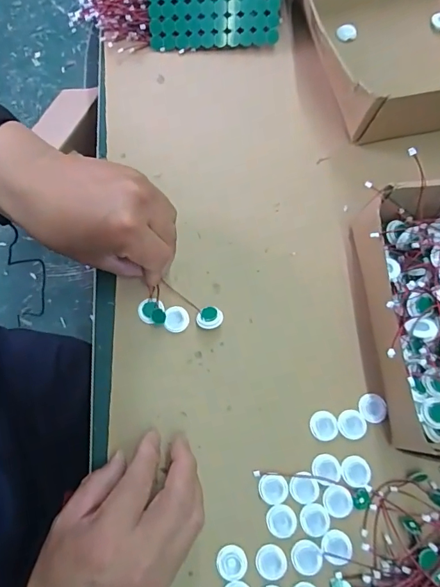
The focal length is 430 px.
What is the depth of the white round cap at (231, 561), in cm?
32.4
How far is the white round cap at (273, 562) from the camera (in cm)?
32.3
